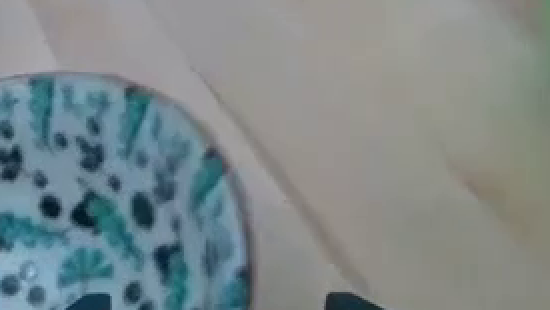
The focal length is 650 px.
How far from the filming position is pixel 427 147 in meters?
0.20

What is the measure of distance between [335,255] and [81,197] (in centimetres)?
7.2

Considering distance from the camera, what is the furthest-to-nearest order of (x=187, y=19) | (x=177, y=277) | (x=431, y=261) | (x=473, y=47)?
(x=187, y=19), (x=473, y=47), (x=431, y=261), (x=177, y=277)

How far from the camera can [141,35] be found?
25.3 cm

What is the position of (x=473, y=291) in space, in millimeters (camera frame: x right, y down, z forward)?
(49, 35, 171)

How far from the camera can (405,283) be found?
17.5 cm

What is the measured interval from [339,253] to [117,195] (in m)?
0.06

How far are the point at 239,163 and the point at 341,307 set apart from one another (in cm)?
10.9

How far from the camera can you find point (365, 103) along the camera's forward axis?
215 millimetres

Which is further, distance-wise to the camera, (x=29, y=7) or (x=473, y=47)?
(x=29, y=7)

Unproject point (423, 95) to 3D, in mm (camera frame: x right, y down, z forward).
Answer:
(44, -18, 214)

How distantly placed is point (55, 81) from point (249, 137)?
0.236ft

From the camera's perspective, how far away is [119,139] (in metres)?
0.16

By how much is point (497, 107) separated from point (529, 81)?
13 mm

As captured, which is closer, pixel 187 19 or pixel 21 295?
pixel 21 295

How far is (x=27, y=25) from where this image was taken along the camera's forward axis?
269mm

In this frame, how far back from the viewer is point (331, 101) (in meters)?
0.22

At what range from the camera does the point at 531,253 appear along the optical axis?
176mm

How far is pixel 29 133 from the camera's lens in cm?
16.6

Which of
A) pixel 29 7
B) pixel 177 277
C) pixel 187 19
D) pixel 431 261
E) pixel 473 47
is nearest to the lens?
pixel 177 277

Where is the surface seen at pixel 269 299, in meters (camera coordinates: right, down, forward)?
(-0.002, 0.039, 0.177)

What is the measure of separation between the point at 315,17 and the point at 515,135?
0.08 meters

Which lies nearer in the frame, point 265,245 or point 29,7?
point 265,245
